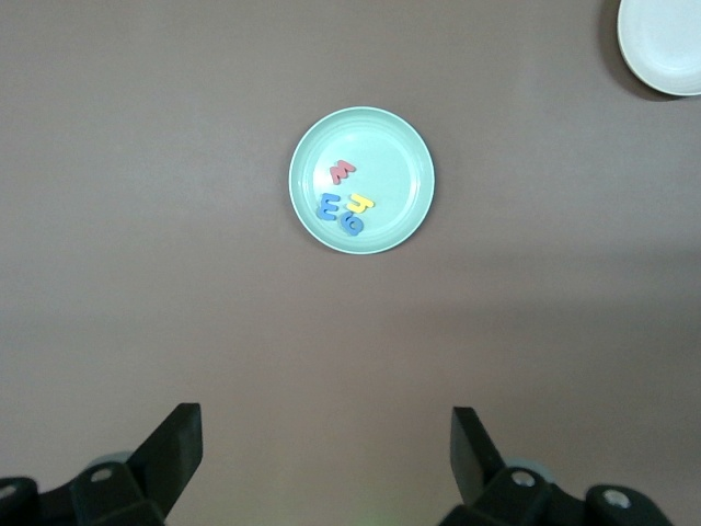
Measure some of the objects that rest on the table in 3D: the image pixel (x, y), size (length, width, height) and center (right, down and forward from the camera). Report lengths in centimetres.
- turquoise plate: [362, 180], [19.6, 19.5, 2.0], [1.6, -11.4, 60.1] cm

